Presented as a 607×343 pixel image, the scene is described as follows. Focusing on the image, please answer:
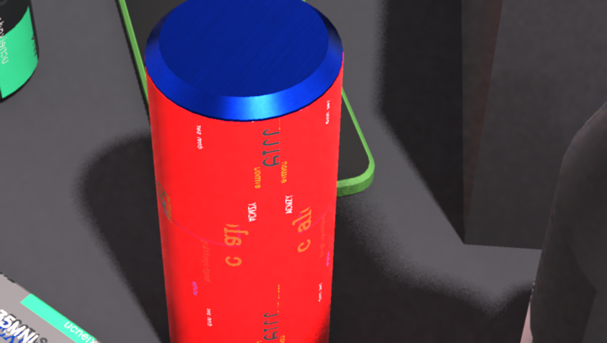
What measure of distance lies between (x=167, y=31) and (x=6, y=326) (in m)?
0.113

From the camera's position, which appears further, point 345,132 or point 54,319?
point 345,132

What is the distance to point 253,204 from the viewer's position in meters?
0.362

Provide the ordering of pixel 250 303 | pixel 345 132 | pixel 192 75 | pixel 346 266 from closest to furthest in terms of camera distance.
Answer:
pixel 192 75 → pixel 250 303 → pixel 346 266 → pixel 345 132

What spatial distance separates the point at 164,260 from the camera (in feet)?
1.338

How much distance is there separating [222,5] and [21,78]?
0.185 meters

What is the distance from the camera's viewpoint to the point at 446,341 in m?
0.453

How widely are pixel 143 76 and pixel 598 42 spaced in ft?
0.641

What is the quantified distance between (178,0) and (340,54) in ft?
0.722

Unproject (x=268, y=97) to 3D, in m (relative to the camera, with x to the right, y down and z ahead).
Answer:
(-0.009, -0.019, 0.340)

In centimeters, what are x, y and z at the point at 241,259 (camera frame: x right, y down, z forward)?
(-1.8, 2.5, 37.9)

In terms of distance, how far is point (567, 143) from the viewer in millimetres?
442

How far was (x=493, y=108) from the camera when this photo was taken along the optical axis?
43.4 cm

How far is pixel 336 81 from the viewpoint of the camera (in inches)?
13.83

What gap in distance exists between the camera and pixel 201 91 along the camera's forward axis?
34.0 centimetres

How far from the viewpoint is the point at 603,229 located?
0.756ft

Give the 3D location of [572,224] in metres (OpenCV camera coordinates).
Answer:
(0.048, 0.009, 0.238)

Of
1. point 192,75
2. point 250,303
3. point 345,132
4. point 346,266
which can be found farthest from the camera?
point 345,132

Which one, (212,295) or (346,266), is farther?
(346,266)

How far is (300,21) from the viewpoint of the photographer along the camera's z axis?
360mm

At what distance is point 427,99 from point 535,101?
4.26 inches

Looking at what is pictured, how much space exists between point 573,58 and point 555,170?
0.050 meters

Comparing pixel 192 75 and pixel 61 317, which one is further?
pixel 61 317
